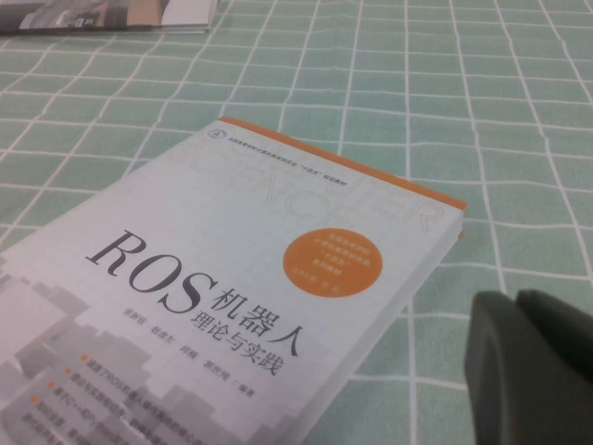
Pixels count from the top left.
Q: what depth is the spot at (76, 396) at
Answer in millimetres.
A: 228 millimetres
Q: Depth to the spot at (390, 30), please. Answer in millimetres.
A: 540 millimetres
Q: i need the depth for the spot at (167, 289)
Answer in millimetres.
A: 271 millimetres
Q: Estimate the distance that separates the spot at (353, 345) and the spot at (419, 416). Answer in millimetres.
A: 39 millimetres
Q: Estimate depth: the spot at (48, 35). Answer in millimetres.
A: 545 millimetres
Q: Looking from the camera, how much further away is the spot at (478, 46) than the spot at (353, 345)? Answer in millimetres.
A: 260 millimetres
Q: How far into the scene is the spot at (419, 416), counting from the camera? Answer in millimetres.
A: 236 millimetres
